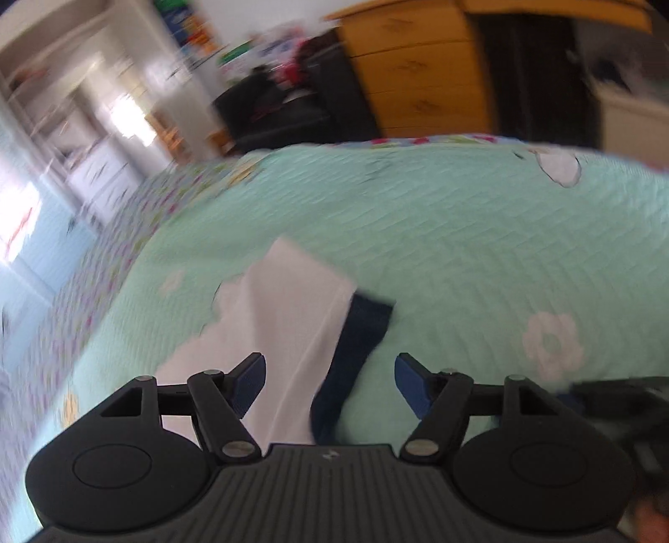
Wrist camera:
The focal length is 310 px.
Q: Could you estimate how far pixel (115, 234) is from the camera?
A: Estimated at 86 cm.
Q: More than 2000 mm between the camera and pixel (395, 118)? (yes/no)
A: no
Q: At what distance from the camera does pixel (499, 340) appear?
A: That's 19 cm.
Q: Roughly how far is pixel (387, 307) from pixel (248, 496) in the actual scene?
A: Around 21 cm.
